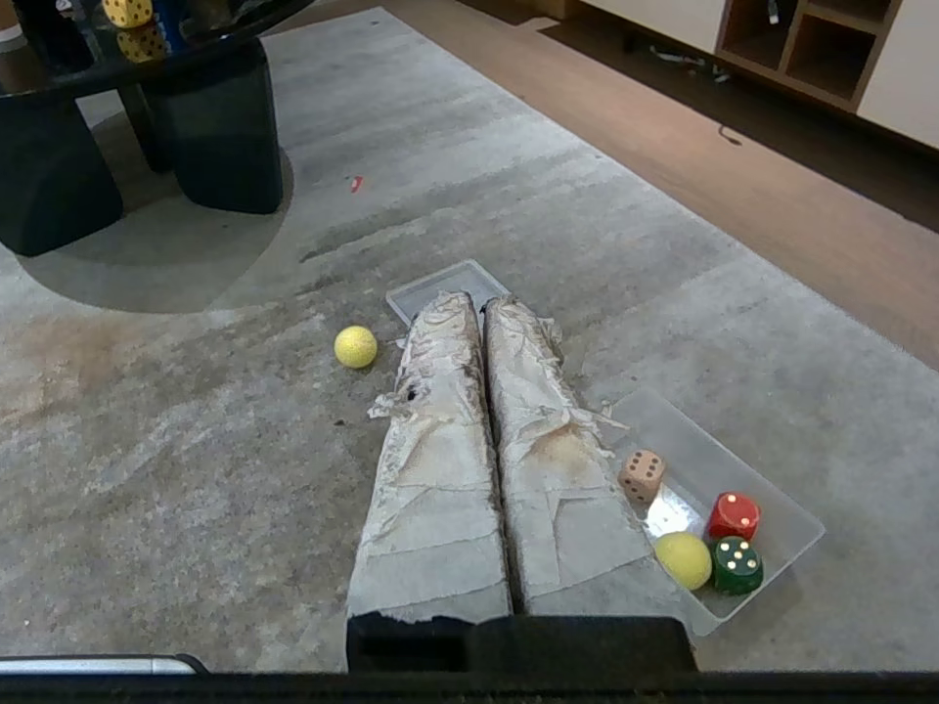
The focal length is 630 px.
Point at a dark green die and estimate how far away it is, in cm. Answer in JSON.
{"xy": [737, 566], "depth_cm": 67.6}
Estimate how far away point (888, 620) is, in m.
0.68
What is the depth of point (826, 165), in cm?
129.2
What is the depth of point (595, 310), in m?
1.04
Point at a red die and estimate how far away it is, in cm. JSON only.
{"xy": [734, 514], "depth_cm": 71.9}
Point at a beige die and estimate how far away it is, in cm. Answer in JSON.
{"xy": [642, 475], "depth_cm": 76.8}
